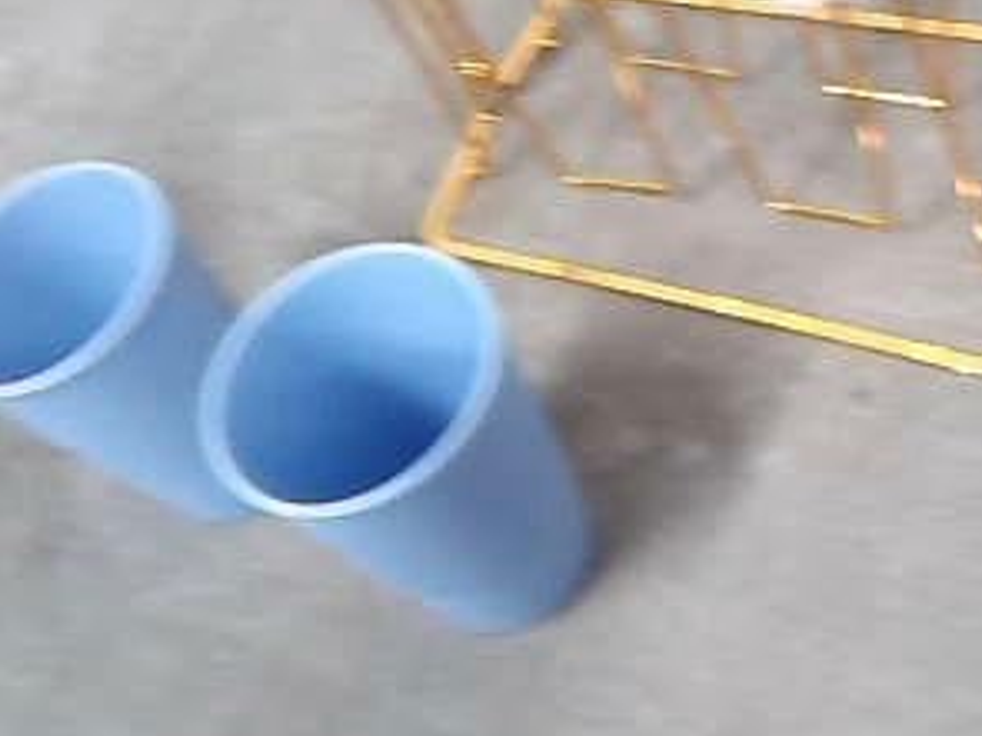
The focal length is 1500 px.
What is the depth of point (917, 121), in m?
0.503
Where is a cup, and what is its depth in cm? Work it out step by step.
Location: (374, 417)
Edge pixels: (242, 320), (588, 513)
Apparent size = √((588 - 242)² + (513 - 320)²) = 396 px
True size ≈ 11.3 cm
Depth = focal length × true size / apparent size = 1500 × 11.3 / 396 = 42.8 cm
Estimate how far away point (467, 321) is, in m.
0.405
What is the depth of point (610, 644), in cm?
45.2
